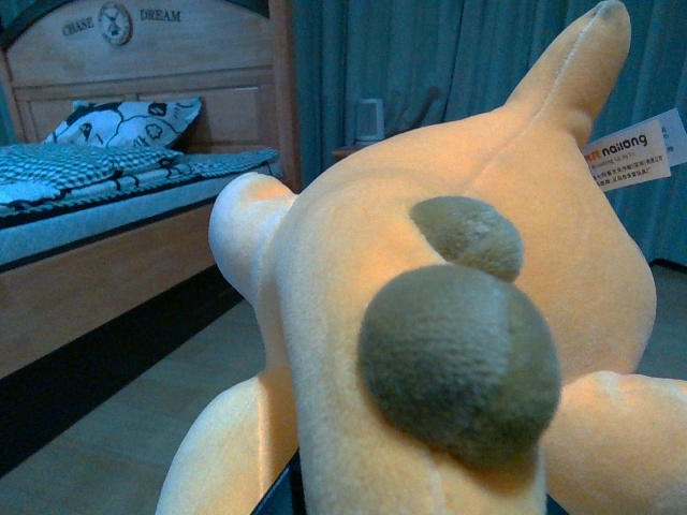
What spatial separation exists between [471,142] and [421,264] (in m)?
0.080

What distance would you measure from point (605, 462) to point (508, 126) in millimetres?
103

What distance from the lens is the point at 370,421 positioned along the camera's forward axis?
0.182 ft

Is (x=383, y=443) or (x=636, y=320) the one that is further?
(x=636, y=320)

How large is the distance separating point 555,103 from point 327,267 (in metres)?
0.126

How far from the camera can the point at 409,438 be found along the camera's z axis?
0.176ft

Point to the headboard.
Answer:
[161, 49]

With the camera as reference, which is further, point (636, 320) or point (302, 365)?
point (636, 320)

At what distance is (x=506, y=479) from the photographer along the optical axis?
0.055 meters

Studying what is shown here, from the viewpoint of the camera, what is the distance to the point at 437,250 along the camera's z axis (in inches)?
2.78

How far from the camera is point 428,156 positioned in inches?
4.79

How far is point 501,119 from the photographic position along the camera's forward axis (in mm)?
146

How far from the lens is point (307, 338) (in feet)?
0.216

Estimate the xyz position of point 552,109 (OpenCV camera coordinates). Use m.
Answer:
(0.074, -0.054, 0.150)

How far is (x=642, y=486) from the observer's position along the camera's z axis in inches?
3.79

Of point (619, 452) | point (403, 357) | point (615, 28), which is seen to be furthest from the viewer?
point (615, 28)

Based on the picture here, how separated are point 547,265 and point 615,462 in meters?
0.050

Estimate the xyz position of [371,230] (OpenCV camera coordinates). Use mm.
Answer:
(5, -5, 73)
